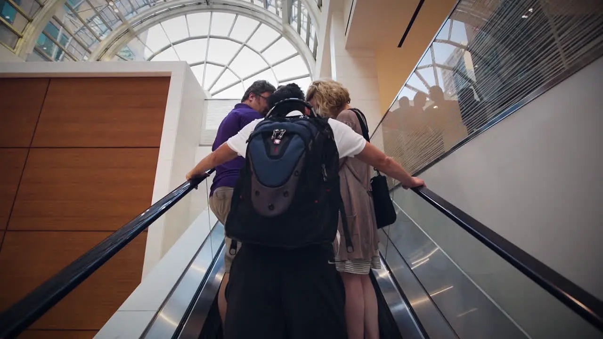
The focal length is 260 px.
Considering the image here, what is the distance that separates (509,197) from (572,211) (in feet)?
1.19

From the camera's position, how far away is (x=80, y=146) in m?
4.93

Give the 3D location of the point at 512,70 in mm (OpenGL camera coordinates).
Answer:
(1367, 640, -1656)

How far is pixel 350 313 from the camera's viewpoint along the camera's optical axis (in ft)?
4.64

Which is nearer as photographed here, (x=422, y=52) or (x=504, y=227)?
(x=504, y=227)

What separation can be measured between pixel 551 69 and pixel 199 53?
15841 millimetres

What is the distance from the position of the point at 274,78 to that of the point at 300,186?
43.9 feet

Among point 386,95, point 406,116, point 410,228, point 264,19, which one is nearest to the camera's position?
point 410,228

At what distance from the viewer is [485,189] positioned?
1804 mm

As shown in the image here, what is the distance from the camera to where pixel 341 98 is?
1815 millimetres

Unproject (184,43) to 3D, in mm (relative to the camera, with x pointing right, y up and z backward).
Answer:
(-6697, 7236, -14609)

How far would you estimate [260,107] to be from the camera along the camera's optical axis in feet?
6.29

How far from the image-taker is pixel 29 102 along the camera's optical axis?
518cm

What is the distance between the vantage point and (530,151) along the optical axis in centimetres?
148

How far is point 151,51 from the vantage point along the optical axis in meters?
14.3

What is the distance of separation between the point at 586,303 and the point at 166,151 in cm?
546

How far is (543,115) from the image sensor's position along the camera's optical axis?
1.42 m

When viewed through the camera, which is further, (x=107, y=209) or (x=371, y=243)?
(x=107, y=209)

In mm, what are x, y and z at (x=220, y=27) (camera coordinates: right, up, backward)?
(-4674, 8244, -14773)

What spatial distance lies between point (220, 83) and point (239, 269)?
14.0 m

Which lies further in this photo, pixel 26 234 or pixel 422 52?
pixel 422 52

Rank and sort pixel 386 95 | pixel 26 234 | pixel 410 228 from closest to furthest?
pixel 410 228
pixel 26 234
pixel 386 95

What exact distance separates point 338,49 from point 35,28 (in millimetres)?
12198
